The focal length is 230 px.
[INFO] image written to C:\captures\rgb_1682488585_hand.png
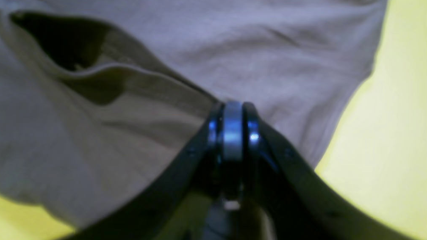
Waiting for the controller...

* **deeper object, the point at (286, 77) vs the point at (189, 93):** The point at (286, 77).
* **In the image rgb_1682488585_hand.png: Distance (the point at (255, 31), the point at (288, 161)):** 5.8 in.
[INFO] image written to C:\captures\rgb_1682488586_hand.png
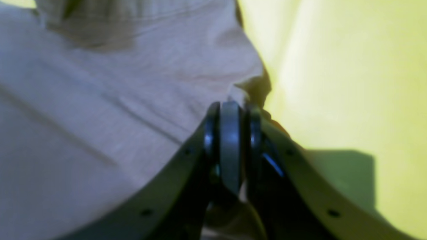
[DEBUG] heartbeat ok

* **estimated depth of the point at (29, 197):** 6.5 in.
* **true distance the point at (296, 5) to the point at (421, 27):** 3.3 in.
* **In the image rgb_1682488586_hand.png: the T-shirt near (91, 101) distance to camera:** 6.4 in.
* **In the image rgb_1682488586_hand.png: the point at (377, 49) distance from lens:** 5.8 in.
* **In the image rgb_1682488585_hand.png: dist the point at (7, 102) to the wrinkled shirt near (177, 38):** 4.3 in.
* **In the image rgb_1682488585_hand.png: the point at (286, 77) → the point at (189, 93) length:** 3.6 in.
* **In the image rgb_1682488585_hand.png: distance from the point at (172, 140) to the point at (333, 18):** 7.3 in.
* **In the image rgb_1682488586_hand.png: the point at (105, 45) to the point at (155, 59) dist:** 1.5 in.
